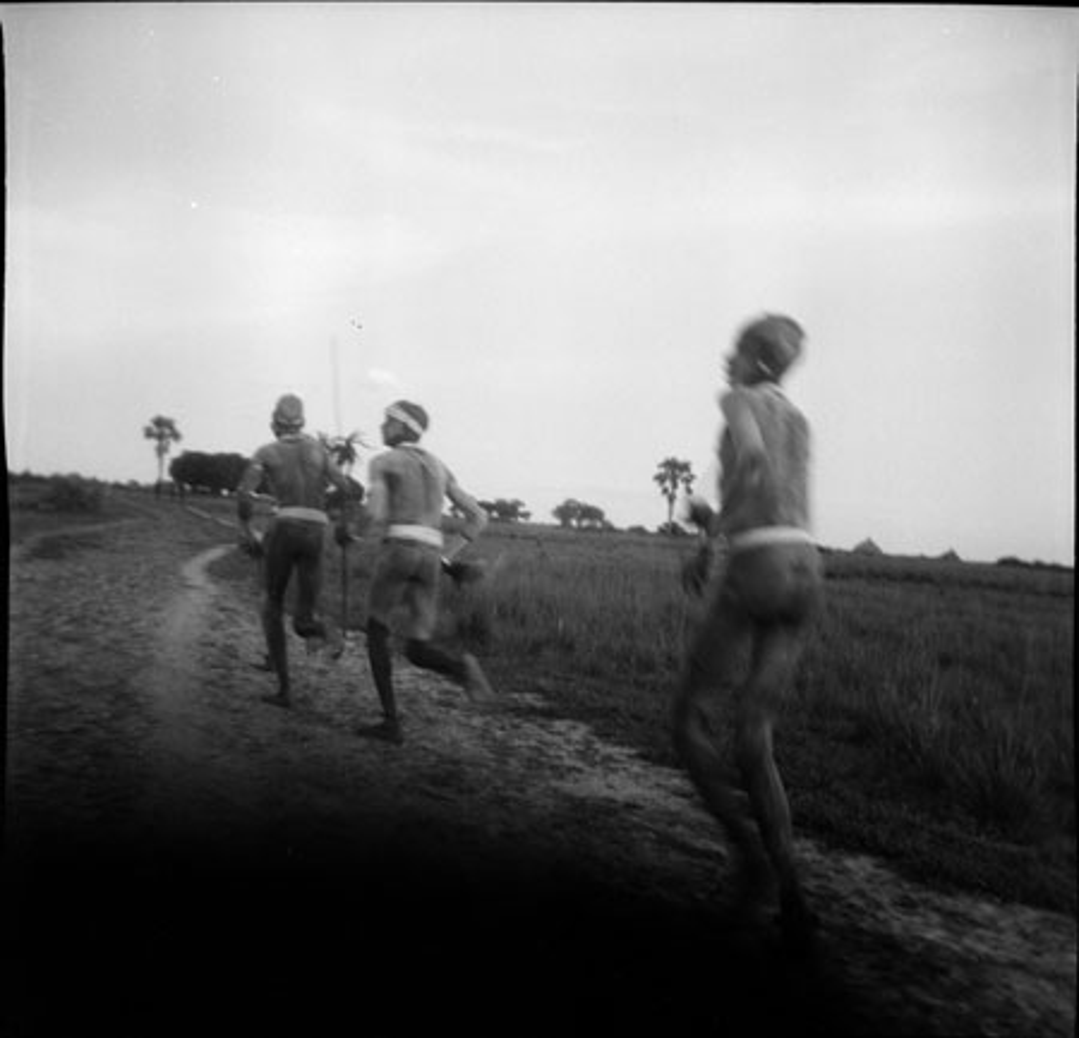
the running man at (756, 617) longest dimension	1.8 m.
